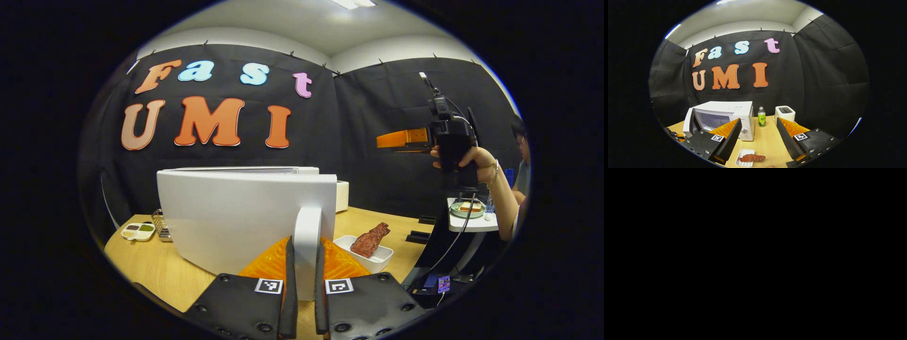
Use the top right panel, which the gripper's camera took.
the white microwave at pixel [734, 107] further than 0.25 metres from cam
Yes.
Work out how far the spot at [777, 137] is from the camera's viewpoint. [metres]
From the viewpoint of this photo, the spot at [777, 137] is 0.374 metres away.
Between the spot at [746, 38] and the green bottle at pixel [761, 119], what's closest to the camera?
Comparing how far the spot at [746, 38] and the green bottle at pixel [761, 119] are from the camera, the nearer is the green bottle at pixel [761, 119].
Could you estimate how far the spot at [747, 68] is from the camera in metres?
The camera's distance to the spot at [747, 68] comes out to 0.815 metres.
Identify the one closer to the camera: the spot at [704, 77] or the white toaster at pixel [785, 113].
The spot at [704, 77] and the white toaster at pixel [785, 113] differ in depth, and the closer of them is the white toaster at pixel [785, 113].
